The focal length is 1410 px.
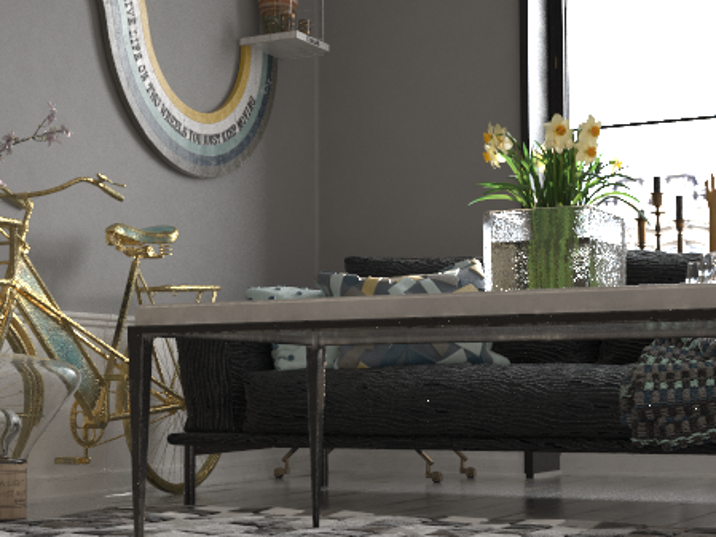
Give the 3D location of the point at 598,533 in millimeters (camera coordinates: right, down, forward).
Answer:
(545, 599, 3175)

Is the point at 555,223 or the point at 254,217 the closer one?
the point at 555,223

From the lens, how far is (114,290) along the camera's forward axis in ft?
15.6

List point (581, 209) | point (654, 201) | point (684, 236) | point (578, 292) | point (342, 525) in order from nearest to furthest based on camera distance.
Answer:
point (578, 292) → point (581, 209) → point (342, 525) → point (654, 201) → point (684, 236)

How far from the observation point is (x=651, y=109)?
122 feet

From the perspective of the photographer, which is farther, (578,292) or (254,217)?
(254,217)

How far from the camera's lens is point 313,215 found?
19.6 ft

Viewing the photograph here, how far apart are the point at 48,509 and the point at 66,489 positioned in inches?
15.1

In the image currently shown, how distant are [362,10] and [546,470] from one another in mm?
2067

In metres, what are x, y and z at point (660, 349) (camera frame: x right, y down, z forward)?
(0.79, 0.21, 3.67)

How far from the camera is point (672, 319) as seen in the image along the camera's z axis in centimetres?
225

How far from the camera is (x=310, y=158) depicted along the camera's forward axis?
5983 millimetres

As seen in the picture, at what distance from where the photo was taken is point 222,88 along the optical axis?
5.41 m

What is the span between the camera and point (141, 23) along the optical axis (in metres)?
4.91

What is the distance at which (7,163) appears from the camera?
170 inches

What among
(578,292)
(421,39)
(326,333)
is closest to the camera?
(578,292)

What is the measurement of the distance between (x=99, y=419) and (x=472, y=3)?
2.44 metres

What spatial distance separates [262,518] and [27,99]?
5.50ft

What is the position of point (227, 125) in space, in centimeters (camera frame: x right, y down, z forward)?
(-49, -54, 536)

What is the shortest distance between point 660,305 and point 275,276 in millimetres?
3514

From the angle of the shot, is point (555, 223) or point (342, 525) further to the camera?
point (342, 525)

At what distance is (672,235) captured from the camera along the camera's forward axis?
36.7 m

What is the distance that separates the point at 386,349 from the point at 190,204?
1337mm
